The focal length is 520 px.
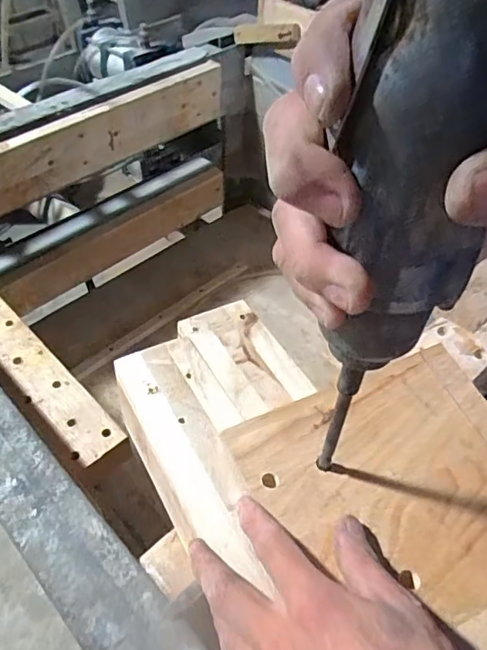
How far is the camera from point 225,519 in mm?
306

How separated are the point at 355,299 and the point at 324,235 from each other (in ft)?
0.081

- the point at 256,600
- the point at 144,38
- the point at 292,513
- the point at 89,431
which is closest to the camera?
the point at 256,600

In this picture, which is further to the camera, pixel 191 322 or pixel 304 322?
pixel 304 322

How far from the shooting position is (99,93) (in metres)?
0.896

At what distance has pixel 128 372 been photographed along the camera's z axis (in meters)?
0.376

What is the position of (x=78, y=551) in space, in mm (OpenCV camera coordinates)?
(-125, 170, 375)

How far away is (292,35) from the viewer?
1.070 m

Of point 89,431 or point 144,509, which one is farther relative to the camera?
point 144,509

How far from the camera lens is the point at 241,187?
142.6 cm

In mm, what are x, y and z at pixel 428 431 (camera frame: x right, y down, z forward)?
(114, 67, 336)

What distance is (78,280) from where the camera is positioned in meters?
1.042

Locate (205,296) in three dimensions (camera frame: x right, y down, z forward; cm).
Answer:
(-9.0, -6.3, 117.9)

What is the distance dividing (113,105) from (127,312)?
466 millimetres

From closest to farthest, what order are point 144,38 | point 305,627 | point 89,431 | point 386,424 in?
point 305,627 < point 386,424 < point 89,431 < point 144,38

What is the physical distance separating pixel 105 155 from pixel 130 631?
803 mm

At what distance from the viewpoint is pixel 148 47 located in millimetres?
1022

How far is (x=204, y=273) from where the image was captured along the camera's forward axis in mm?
1302

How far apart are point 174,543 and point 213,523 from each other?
8.8 centimetres

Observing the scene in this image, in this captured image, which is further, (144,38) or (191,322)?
(144,38)

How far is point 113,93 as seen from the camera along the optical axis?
898 millimetres

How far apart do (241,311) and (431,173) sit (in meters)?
0.285

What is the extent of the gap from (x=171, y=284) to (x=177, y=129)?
1.228ft
